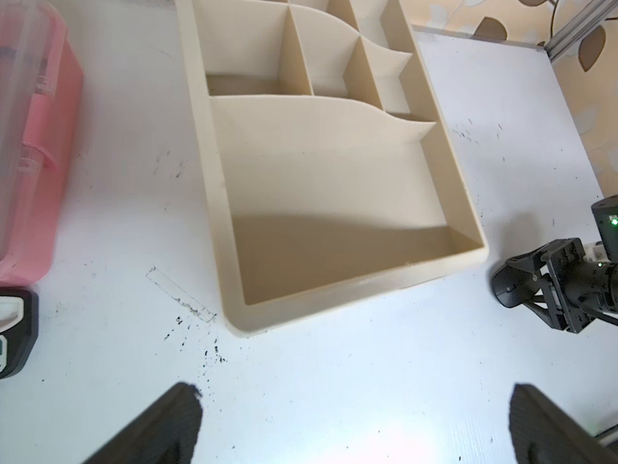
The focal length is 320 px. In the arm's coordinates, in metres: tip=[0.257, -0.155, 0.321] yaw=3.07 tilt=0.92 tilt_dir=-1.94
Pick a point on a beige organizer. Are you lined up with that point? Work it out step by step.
Beige organizer: at (320, 181)
Spot straight below the gripper: (256, 372)
Offset right in the image ≈ 0.004 m
Offset up in the image ≈ 0.105 m
Image right, in the arm's axes = (cos(yaw), sin(yaw)) = (cos(3.07), sin(3.07)) = (-0.997, 0.072)
Image up, in the arm's axes = (-sin(yaw), cos(yaw)) = (-0.072, -0.997)
Move = offset right × image right + offset up × image up = 0.004 × (-0.997, 0.072) + 0.105 × (-0.072, -0.997) = (-0.012, -0.104) m
New position = tip + move = (0.257, -0.155) + (-0.012, -0.104) = (0.245, -0.259) m
Length of the move = √((-0.012)² + (-0.104)²) = 0.105 m
Lined up (within 0.02 m)? 0.105 ≥ 0.02, so no
